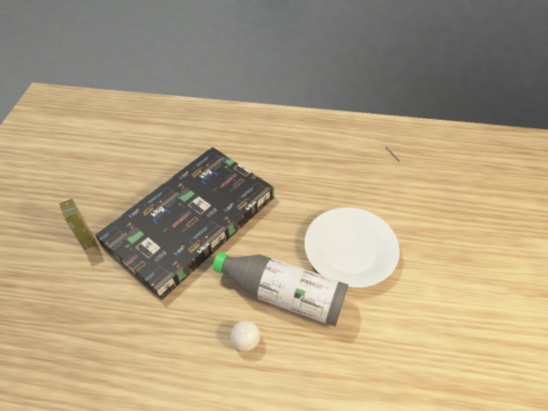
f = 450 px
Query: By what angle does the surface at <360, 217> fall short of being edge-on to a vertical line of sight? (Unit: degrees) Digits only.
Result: 59
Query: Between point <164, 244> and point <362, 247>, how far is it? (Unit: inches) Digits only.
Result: 12.4
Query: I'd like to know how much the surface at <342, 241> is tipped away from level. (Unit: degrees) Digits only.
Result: 0
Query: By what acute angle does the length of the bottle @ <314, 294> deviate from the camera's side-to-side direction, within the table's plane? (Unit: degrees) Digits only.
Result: 21
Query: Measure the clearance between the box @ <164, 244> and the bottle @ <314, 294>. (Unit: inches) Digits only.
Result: 1.0
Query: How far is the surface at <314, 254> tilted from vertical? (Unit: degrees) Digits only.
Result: 59
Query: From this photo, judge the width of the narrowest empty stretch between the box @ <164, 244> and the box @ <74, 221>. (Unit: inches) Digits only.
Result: 0.3
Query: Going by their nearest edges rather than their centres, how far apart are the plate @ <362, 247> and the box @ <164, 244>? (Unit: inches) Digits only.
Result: 3.6
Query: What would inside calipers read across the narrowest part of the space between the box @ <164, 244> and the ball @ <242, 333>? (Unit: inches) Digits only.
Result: 4.6
